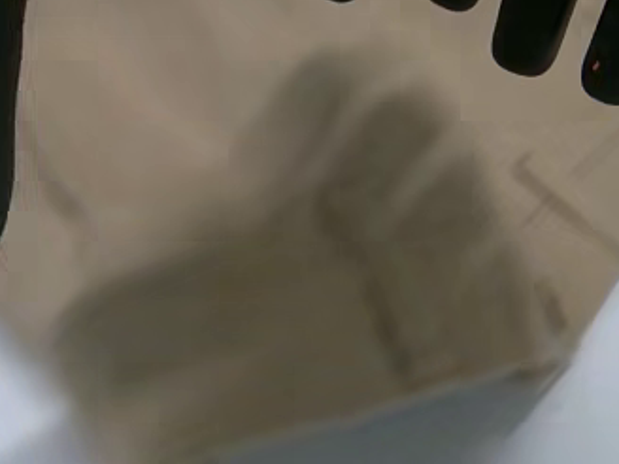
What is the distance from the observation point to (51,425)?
185mm

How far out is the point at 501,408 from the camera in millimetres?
221

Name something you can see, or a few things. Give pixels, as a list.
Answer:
- shorts (359, 232)

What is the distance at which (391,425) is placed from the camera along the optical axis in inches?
8.13

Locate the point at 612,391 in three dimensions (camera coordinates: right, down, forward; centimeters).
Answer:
(9.7, 5.1, 23.7)

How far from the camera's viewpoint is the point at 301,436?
0.642ft

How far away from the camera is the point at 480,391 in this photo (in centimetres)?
22.5

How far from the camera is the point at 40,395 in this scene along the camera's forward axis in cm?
19.1

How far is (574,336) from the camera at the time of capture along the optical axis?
25.1 centimetres

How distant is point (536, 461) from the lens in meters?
0.209
